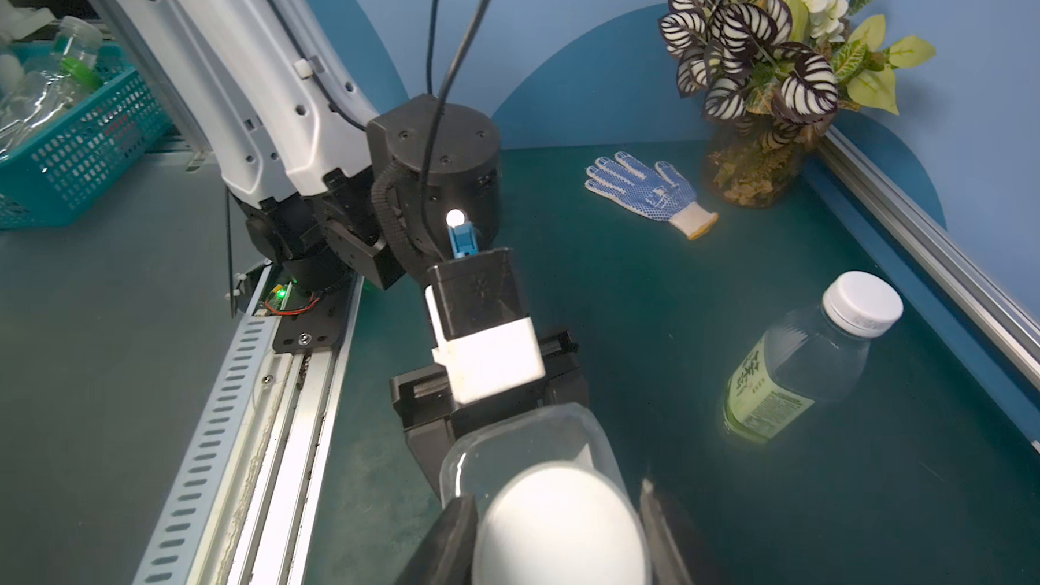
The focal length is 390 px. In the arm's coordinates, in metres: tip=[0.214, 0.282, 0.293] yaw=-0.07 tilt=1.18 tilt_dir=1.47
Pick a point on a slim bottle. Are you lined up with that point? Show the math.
Slim bottle: pixel (800, 370)
Going straight down, the gripper lands at: (570, 524)
Error right in the image ≈ 0.194 m
Error up in the image ≈ 0.133 m
Image right, in the arm's axes = (cos(yaw), sin(yaw)) = (cos(-0.07), sin(-0.07)) = (0.998, -0.070)
Image up, in the arm's axes = (-sin(yaw), cos(yaw)) = (0.070, 0.998)
Move = error right × image right + error up × image up = 0.194 × (0.998, -0.070) + 0.133 × (0.070, 0.998) = (0.203, 0.119) m
Goal = tip + move = (0.214, 0.282) + (0.203, 0.119) = (0.417, 0.401) m
Distance to move = √(0.203² + 0.119²) = 0.235 m
Lined up (within 0.02 m)? 0.235 ≥ 0.02, so no
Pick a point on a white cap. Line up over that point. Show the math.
White cap: pixel (862, 304)
Going straight down, the gripper lands at: (570, 524)
Error right in the image ≈ 0.206 m
Error up in the image ≈ 0.142 m
Image right, in the arm's axes = (cos(yaw), sin(yaw)) = (cos(-0.07), sin(-0.07)) = (0.998, -0.070)
Image up, in the arm's axes = (-sin(yaw), cos(yaw)) = (0.070, 0.998)
Move = error right × image right + error up × image up = 0.206 × (0.998, -0.070) + 0.142 × (0.070, 0.998) = (0.216, 0.127) m
Goal = tip + move = (0.214, 0.282) + (0.216, 0.127) = (0.430, 0.409) m
Distance to move = √(0.216² + 0.127²) = 0.251 m
Already lined up (within 0.02 m)? 0.251 ≥ 0.02, so no
